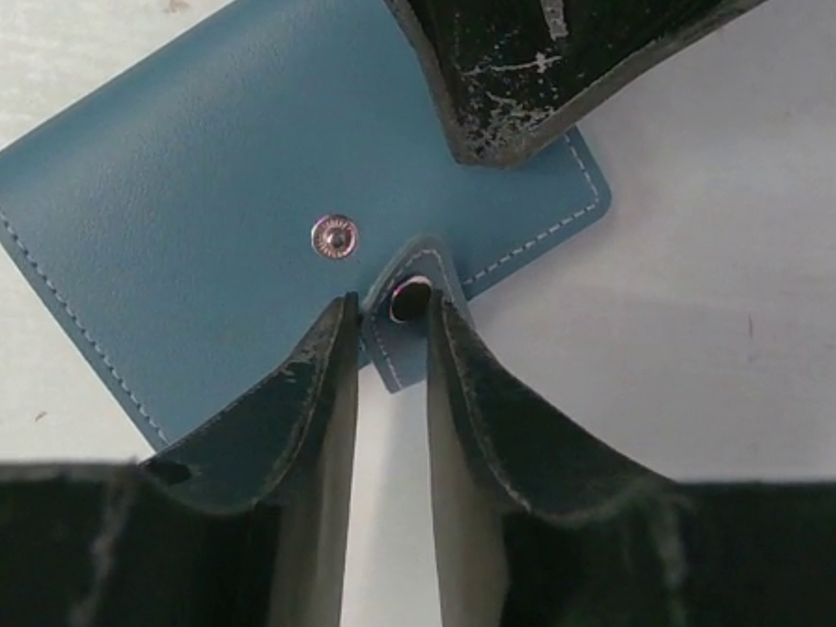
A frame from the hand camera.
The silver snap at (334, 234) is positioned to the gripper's left.
